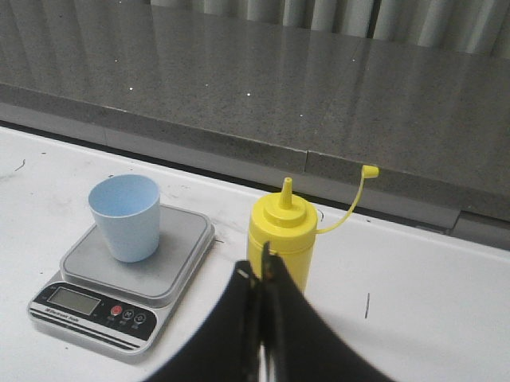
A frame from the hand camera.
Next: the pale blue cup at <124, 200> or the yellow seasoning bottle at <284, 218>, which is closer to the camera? Of the pale blue cup at <124, 200> and the yellow seasoning bottle at <284, 218>, the camera is closer to the yellow seasoning bottle.
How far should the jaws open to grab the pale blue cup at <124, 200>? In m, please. The breadth of the pale blue cup at <124, 200> is about 0.064 metres.
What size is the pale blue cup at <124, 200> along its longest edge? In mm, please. Taking its longest dimension, the pale blue cup at <124, 200> measures about 98 millimetres.
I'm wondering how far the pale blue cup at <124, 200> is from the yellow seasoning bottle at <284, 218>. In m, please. As the crow flies, the yellow seasoning bottle at <284, 218> to the pale blue cup at <124, 200> is 0.207 metres.
